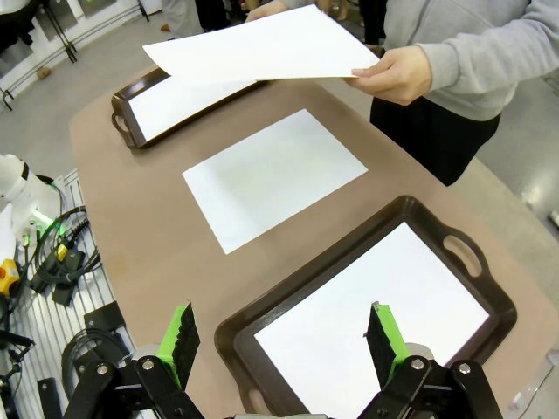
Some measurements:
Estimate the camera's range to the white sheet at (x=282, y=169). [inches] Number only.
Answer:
22.9
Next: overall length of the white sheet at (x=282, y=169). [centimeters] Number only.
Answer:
29.1
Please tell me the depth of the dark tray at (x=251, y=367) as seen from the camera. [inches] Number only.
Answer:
16.2
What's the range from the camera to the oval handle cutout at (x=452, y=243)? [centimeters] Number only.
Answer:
45.7
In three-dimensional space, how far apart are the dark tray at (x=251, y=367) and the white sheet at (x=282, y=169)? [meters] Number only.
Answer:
0.348
